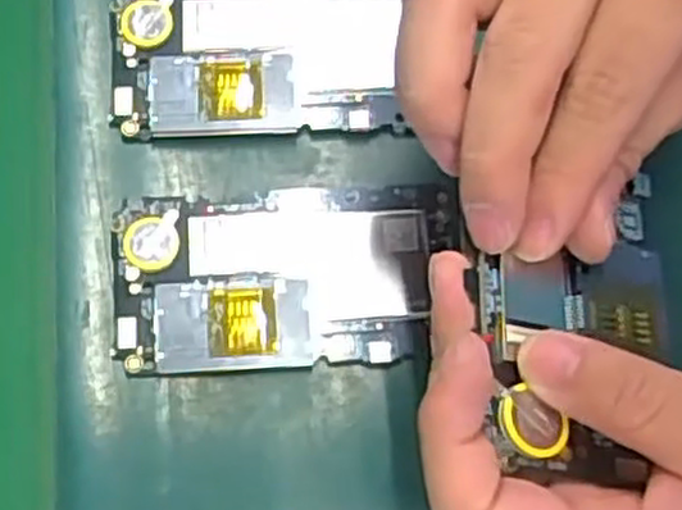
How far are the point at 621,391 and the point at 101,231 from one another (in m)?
0.20

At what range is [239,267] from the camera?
1.118ft

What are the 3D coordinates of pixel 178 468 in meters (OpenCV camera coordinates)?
(-0.057, 0.075, 0.323)

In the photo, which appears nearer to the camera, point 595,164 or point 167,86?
point 595,164

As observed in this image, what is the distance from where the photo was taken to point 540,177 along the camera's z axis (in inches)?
9.89

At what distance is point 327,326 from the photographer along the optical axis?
0.34 m

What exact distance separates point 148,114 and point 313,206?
0.07m

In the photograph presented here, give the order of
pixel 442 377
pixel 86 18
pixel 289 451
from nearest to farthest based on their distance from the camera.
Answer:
pixel 442 377 → pixel 289 451 → pixel 86 18

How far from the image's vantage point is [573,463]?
0.25 meters

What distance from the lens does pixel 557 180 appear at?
0.822 ft

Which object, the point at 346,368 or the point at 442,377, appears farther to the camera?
the point at 346,368

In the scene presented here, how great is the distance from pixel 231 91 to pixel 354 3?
64 millimetres

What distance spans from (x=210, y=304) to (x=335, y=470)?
75 mm

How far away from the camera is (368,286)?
1.120ft

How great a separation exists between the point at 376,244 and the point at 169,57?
0.361ft

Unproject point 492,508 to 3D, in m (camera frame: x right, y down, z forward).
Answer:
(0.036, 0.060, 0.222)

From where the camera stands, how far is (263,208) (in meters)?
0.35

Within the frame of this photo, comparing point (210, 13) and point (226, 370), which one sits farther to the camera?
point (210, 13)

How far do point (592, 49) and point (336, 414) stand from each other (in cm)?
15.6

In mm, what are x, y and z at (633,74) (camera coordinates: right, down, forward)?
(75, -46, 243)

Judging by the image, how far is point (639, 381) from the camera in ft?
0.77

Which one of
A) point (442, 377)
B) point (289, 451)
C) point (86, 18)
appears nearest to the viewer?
point (442, 377)

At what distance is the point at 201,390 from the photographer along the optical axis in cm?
33.2
